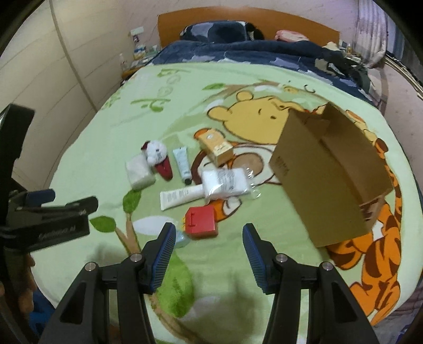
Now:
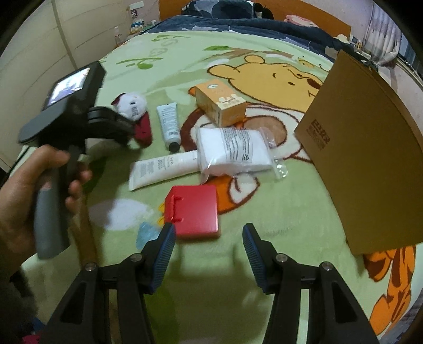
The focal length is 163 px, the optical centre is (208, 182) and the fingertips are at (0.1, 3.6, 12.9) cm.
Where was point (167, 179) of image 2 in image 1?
[185, 202]
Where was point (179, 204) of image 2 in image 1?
[194, 217]
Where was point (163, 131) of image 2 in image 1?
[179, 170]
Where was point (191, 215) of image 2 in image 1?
[200, 223]
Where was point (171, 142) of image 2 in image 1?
[185, 178]
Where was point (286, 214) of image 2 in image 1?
[259, 221]
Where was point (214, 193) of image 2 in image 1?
[212, 210]
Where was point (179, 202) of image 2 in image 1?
[193, 216]
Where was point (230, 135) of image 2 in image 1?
[222, 174]
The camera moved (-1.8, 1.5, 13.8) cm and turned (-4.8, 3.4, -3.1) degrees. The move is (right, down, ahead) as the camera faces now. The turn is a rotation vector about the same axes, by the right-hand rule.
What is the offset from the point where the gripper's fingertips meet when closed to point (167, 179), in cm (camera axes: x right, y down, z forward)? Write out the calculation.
Same point in image 1: (185, 202)
Lens distortion: small
Corrected for the turn = (185, 202) rotated by (4.8, -3.4, 3.1) degrees = (175, 187)
Parallax in x = 175 − 167 = 8 px, too small to triangulate
Estimated depth ≈ 21.0 cm
Right of the camera ≈ -5.5 cm
Down from the camera ≈ -0.5 cm
Offset = (right, down, depth) − fingertips = (-5.5, -0.5, 21.0) − (0.1, 3.6, 12.9) = (-5.6, -4.1, 8.1) cm
Between the fingers? no
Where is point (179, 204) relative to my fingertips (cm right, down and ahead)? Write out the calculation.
Same point in image 1: (194, 217)
Lens distortion: small
Corrected for the turn = (194, 217) rotated by (4.8, -3.4, 3.1) degrees = (183, 202)
Parallax in x = 183 − 179 = 4 px, too small to triangulate
Estimated depth ≈ 15.8 cm
Right of the camera = (x − centre x) × depth / focal length = (179 − 208) × 15.8 / 163 = -2.8 cm
Down from the camera = (y − centre y) × depth / focal length = (204 − 182) × 15.8 / 163 = 2.1 cm
Offset = (right, down, depth) − fingertips = (-2.8, 2.1, 15.8) − (0.1, 3.6, 12.9) = (-2.9, -1.5, 2.9) cm
Between the fingers? no
